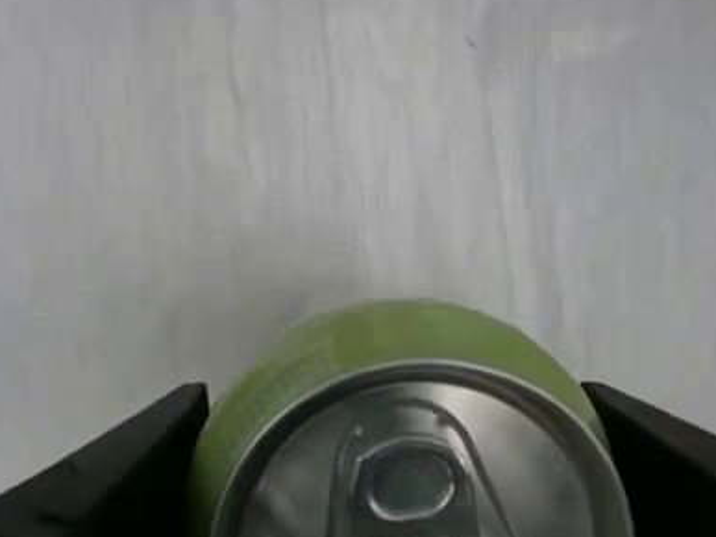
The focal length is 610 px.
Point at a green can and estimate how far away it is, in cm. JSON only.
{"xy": [404, 473], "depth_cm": 7.9}
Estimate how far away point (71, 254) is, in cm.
19.4
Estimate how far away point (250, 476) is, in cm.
8.0
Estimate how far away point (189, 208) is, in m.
0.195
